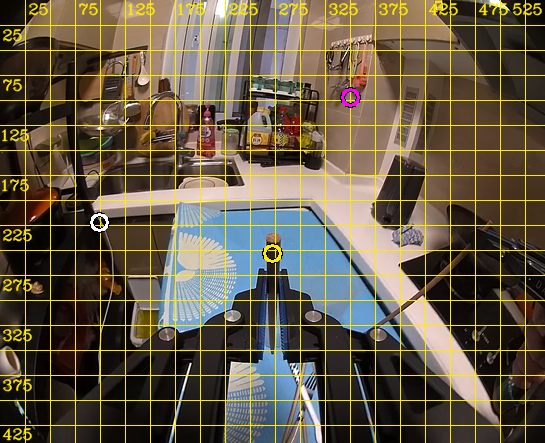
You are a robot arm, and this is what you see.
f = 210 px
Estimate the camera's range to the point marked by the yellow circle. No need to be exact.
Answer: 0.10m.
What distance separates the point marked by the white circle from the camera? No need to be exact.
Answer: 0.55m.
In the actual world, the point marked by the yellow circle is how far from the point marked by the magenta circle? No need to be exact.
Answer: 0.97m.
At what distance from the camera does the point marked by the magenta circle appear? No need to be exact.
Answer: 0.80m.
